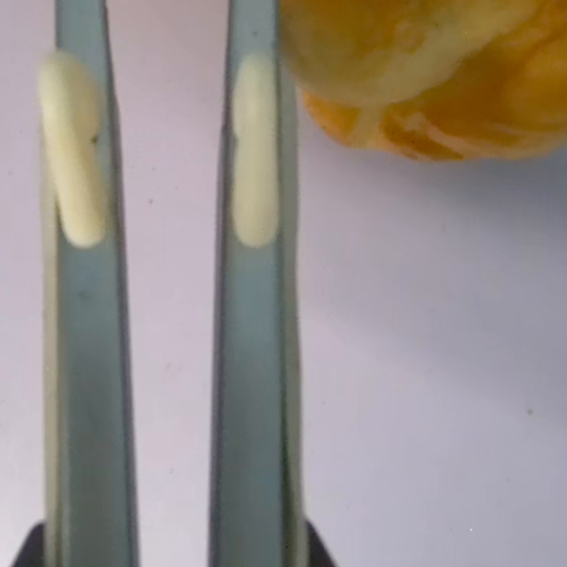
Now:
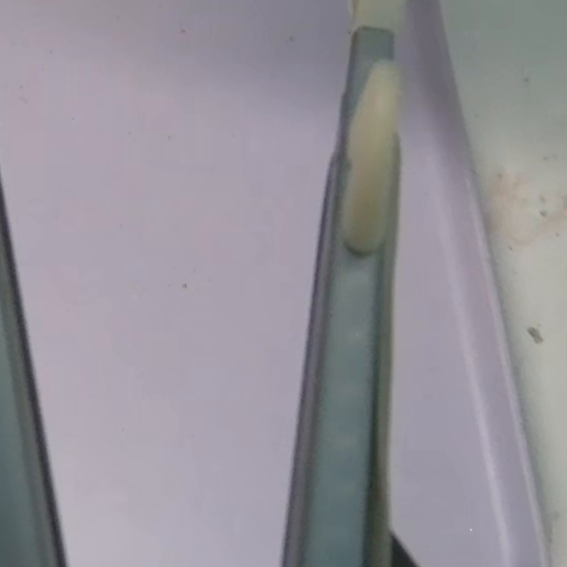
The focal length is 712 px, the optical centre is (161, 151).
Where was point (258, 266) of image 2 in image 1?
out of view
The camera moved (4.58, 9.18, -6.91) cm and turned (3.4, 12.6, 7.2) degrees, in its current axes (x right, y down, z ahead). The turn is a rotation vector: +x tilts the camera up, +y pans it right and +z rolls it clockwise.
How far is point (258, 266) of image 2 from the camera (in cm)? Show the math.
Match in image 1: out of view, so can't triangulate
Estimated depth ~ 22.8 cm
